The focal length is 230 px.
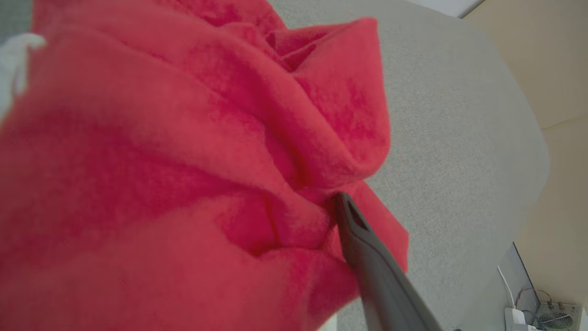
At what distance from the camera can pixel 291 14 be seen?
0.189 metres
